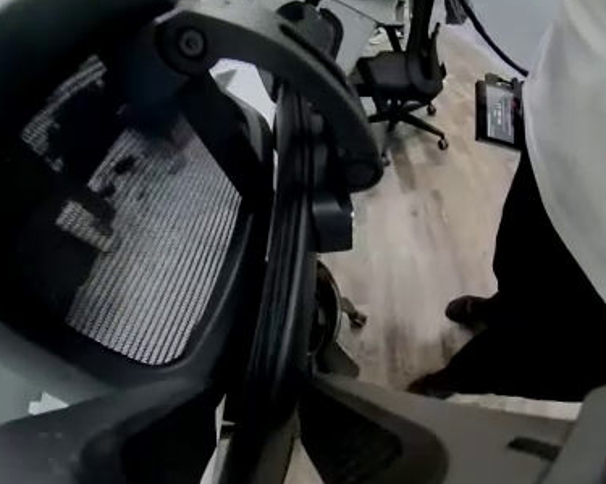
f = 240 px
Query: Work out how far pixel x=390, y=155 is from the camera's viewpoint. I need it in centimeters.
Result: 173.2 cm.
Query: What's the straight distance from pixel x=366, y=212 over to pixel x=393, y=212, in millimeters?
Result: 167 mm.
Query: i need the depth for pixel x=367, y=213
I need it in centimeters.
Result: 153.1 cm.
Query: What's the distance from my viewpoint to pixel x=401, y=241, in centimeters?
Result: 137.0 cm.
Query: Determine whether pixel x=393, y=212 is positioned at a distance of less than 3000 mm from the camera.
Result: Yes.
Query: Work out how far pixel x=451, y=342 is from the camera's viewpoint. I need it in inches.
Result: 40.4 in.
